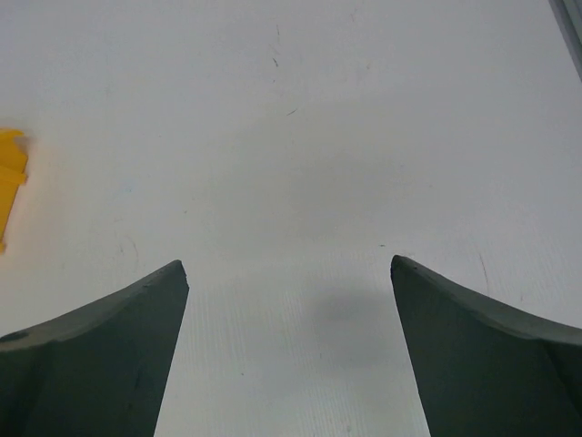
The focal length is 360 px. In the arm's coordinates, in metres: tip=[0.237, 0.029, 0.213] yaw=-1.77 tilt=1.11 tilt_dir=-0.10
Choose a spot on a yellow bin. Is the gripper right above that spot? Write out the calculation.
Yellow bin: pixel (13, 158)
Spot straight below the gripper: (329, 285)
Gap right in the image ≈ -0.379 m
Gap up in the image ≈ 0.153 m
Image right, in the arm's axes = (cos(yaw), sin(yaw)) = (cos(-1.77), sin(-1.77)) = (-0.198, -0.980)
Image up, in the arm's axes = (-sin(yaw), cos(yaw)) = (0.980, -0.198)
Move = gap right · image right + gap up · image up = -0.379 · (-0.198, -0.980) + 0.153 · (0.980, -0.198) = (0.225, 0.341) m
Goal = tip + move = (0.237, 0.029) + (0.225, 0.341) = (0.462, 0.370) m
Length of the move = √(0.225² + 0.341²) = 0.409 m
Lined up (within 0.02 m)? 0.409 ≥ 0.02, so no
